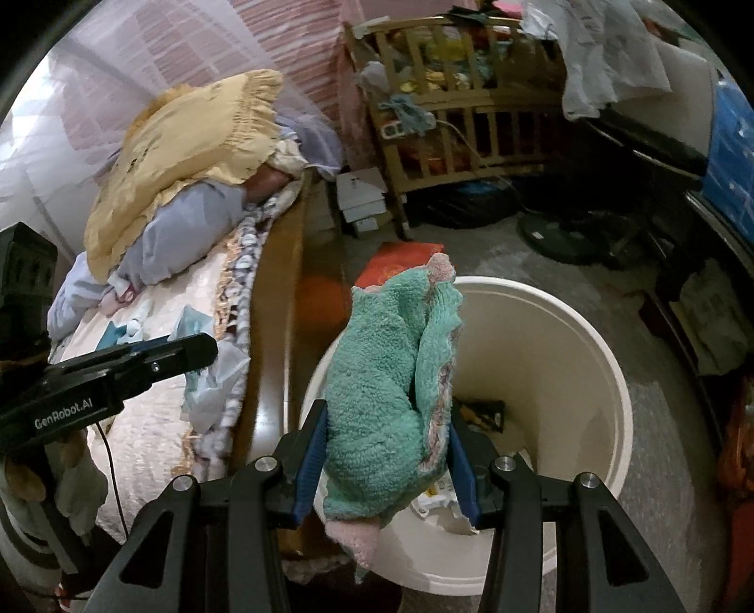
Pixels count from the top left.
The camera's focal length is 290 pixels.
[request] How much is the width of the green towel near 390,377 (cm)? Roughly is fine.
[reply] That'd be about 5cm.
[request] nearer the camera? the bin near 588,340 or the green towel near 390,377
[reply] The green towel is nearer.
